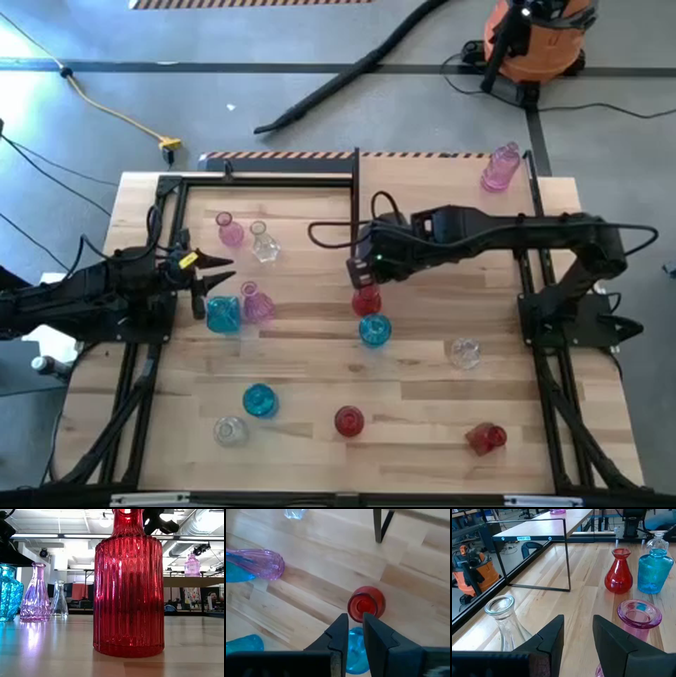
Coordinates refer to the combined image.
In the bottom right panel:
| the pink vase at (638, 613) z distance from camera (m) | 0.130 |
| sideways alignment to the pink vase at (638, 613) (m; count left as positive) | -0.052 |
